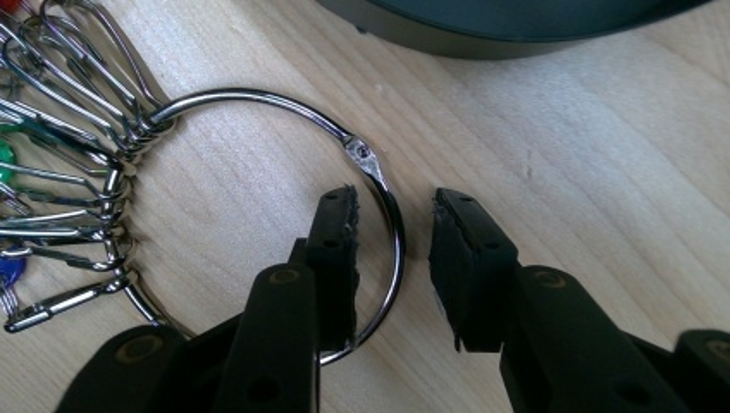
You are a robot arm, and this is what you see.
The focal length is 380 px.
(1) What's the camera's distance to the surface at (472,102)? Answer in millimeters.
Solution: It's 104 mm away.
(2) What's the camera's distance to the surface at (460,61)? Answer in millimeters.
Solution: It's 100 mm away.
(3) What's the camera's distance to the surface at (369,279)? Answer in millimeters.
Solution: It's 119 mm away.
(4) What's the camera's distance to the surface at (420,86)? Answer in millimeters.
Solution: It's 103 mm away.
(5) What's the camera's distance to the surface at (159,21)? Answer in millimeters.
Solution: It's 100 mm away.
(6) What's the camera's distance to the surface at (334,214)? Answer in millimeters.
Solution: It's 83 mm away.
